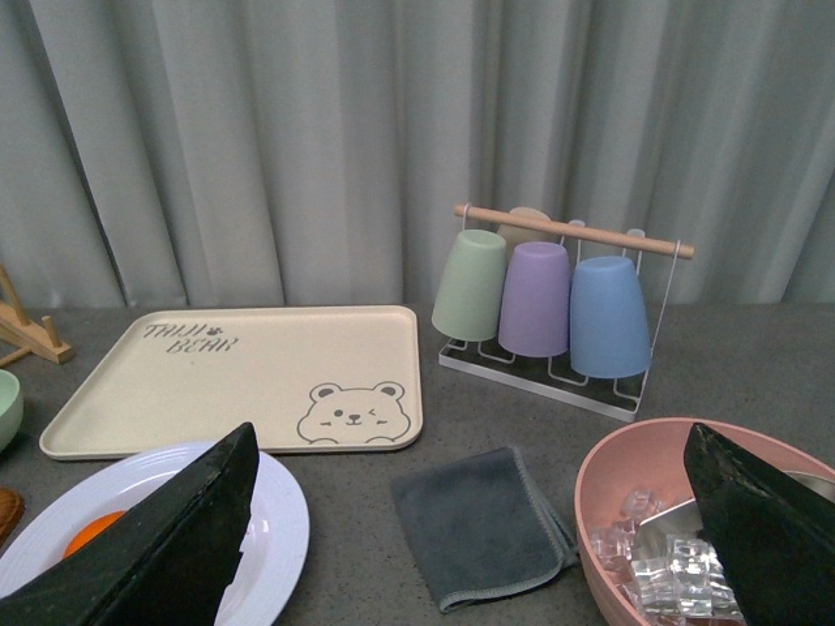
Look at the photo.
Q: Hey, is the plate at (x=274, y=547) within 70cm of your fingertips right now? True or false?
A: True
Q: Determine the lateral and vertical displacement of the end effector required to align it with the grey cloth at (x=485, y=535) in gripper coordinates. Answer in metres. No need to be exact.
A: You'd move 0.05m right and 0.29m down.
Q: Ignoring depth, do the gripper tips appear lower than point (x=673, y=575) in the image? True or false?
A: False.
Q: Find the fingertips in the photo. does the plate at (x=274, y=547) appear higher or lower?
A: The plate at (x=274, y=547) is lower in the photo.
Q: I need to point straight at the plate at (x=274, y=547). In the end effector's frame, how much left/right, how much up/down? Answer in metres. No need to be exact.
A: You'd move 0.12m left and 0.27m down.
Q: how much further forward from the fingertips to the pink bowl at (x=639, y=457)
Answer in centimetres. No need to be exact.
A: Approx. 22cm.
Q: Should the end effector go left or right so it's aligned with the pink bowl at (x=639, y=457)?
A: The pink bowl at (x=639, y=457)? right.
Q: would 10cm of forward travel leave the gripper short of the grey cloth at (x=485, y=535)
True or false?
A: True
